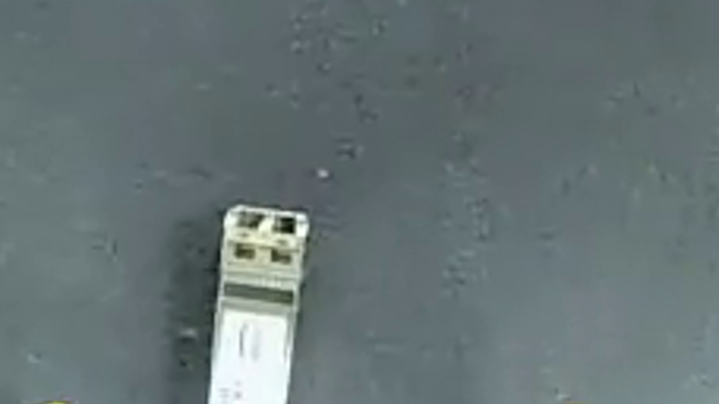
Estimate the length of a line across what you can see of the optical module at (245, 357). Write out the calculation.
Actual span ≈ 1.3 cm
Edges: (212, 354), (290, 362)
Span in pixels = √((290 - 212)² + (362 - 354)²) = 78 px
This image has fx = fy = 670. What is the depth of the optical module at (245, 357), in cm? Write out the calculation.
Distance = focal length · actual span / span in pixels = 670 · 1.3 / 78 = 11.2 cm
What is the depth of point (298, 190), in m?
0.116
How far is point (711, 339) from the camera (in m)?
0.113
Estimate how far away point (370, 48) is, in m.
0.116
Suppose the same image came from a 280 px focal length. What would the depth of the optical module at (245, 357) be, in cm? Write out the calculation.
Distance = focal length · actual span / span in pixels = 280 · 1.3 / 78 = 4.7 cm
